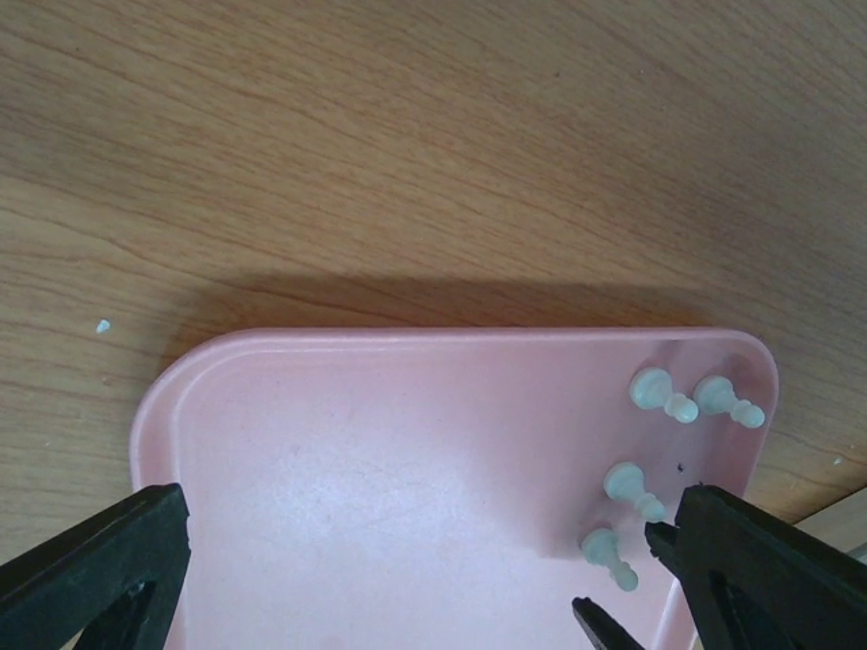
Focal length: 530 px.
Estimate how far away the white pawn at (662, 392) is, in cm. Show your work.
Real size ≈ 2.3 cm
Opposite edges: (631, 381), (696, 405)
Size in pixels = √((696 − 631)² + (405 − 381)²) = 69 px
Depth = focal length × real size / size in pixels = 530 × 2.3 / 69 = 17.7 cm
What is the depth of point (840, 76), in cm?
17.6
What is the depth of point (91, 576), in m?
0.070
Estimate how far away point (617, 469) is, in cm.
20.3
